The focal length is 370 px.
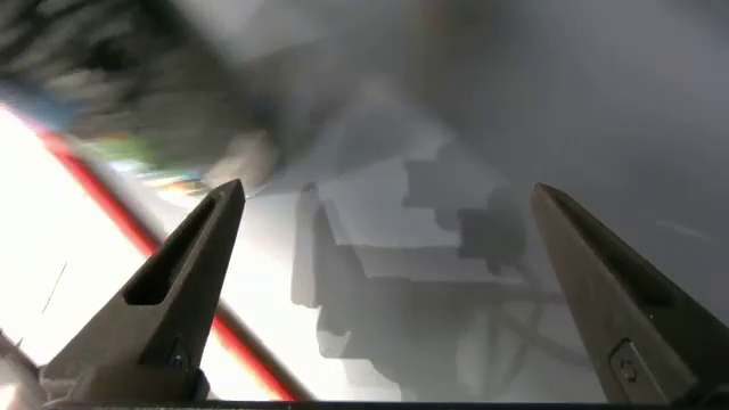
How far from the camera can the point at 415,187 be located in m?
0.213

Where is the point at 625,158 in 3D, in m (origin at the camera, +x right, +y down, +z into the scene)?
(0.156, -0.027, 0.221)

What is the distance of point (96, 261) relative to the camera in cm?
20.7

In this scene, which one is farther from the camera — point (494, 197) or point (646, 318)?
point (494, 197)

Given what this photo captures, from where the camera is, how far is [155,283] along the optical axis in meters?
0.083

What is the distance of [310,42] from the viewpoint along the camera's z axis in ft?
0.770

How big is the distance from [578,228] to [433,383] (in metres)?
0.123

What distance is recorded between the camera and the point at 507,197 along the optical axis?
8.37 inches

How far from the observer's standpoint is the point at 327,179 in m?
0.212

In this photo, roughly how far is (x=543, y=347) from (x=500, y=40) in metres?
0.186

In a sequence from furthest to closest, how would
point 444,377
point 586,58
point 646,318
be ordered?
point 586,58 → point 444,377 → point 646,318

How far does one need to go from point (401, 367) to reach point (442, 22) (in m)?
0.210

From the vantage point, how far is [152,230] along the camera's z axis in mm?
203

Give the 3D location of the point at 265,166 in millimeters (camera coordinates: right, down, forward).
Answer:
(-53, -21, 204)

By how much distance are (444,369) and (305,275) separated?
0.282 feet

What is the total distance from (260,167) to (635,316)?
170 millimetres

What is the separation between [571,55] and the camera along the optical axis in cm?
23.7

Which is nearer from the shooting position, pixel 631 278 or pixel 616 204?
pixel 631 278

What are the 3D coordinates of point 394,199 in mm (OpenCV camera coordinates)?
(17, -3, 210)

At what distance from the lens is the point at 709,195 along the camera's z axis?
21.7 centimetres

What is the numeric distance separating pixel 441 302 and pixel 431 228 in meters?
0.040

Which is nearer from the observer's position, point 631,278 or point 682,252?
point 631,278

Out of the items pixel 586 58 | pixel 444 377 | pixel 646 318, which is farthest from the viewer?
pixel 586 58
